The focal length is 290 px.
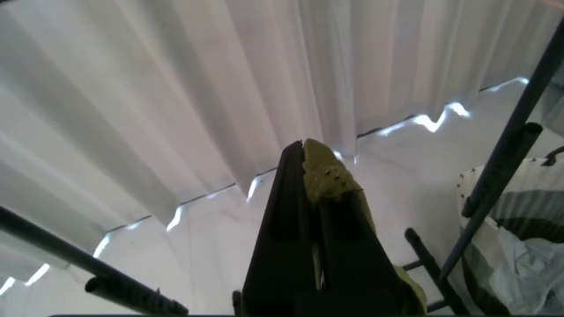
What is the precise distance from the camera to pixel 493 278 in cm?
62.9

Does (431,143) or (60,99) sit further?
(431,143)

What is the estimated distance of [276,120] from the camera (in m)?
1.231

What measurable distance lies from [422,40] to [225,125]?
86.9 cm

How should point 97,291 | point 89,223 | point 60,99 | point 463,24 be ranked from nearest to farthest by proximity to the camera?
1. point 97,291
2. point 60,99
3. point 463,24
4. point 89,223

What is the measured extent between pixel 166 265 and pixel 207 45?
94.0 cm

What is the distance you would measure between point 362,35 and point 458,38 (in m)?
0.433

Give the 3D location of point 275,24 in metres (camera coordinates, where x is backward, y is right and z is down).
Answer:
(-0.935, -0.021, -0.442)

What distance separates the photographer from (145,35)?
823 mm

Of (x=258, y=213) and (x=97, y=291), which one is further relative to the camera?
(x=258, y=213)

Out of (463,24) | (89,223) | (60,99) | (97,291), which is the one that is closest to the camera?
(97,291)

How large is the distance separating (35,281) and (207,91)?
1.260 m

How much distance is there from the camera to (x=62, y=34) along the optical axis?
0.790 meters

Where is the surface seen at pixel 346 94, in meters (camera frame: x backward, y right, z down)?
(-1.153, 0.262, -0.259)

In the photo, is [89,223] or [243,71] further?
[89,223]

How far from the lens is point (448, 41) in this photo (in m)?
1.127

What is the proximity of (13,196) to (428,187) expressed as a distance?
1.644 meters

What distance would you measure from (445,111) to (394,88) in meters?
0.380

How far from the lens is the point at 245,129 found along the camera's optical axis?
4.024 feet

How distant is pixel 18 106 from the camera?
84.1 cm

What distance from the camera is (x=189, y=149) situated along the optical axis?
1.198 metres

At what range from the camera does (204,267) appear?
47.57 inches

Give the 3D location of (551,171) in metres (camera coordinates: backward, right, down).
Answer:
(-0.722, 0.684, 0.031)
